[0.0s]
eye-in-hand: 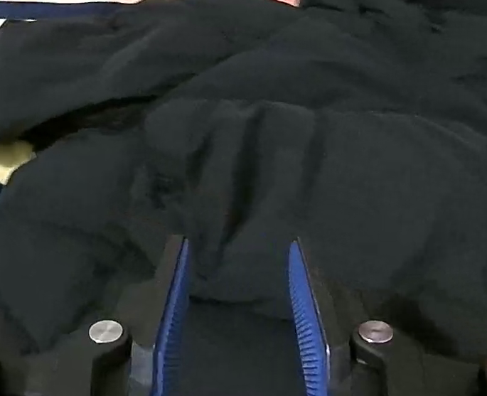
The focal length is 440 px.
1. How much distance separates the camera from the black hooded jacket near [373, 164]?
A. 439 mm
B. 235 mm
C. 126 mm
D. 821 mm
B. 235 mm
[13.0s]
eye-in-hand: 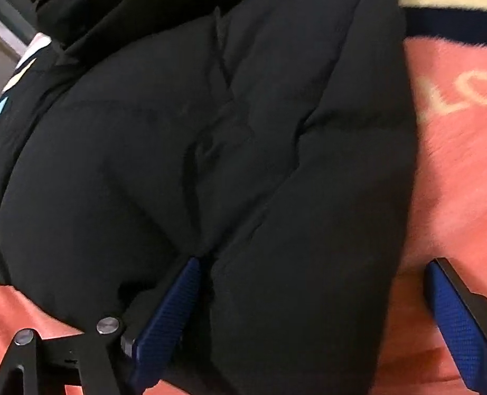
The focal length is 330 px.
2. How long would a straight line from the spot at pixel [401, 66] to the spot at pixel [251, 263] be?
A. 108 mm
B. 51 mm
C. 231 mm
A. 108 mm
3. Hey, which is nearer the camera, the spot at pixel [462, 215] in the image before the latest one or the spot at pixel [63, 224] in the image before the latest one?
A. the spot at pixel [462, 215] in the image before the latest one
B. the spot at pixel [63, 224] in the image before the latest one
A. the spot at pixel [462, 215] in the image before the latest one
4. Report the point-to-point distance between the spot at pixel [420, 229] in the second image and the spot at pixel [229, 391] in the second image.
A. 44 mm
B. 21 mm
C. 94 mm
C. 94 mm
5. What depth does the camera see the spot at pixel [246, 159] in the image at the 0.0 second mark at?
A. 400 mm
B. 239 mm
B. 239 mm
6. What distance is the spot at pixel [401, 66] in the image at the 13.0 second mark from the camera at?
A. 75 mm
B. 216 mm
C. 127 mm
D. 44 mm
C. 127 mm
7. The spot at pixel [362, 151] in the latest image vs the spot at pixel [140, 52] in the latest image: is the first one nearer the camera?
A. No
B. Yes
B. Yes
